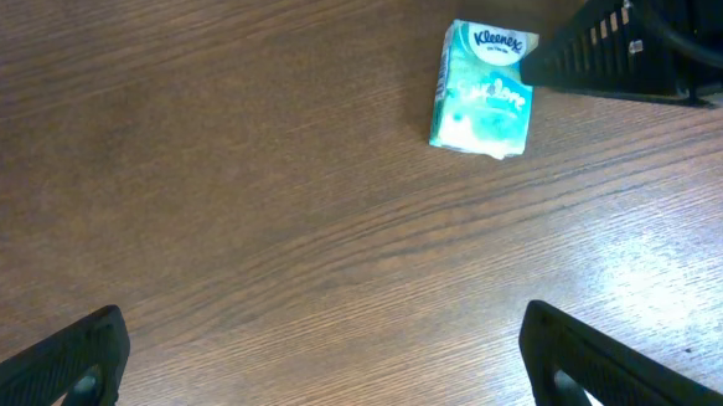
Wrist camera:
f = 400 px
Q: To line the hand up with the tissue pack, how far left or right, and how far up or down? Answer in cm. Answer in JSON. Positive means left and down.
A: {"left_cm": -9.4, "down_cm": -1.1}
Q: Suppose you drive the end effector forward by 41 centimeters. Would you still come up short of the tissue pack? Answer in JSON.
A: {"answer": false}
